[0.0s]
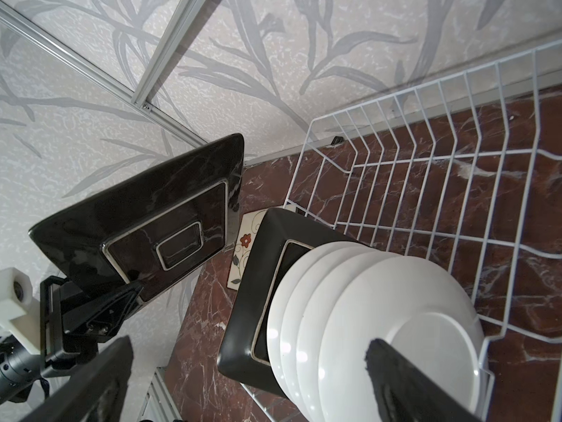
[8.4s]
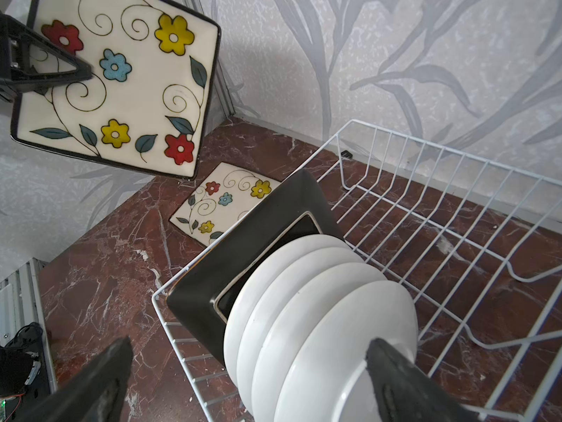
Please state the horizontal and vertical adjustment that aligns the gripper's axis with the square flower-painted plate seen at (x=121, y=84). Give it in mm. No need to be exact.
left by 156, then up by 88
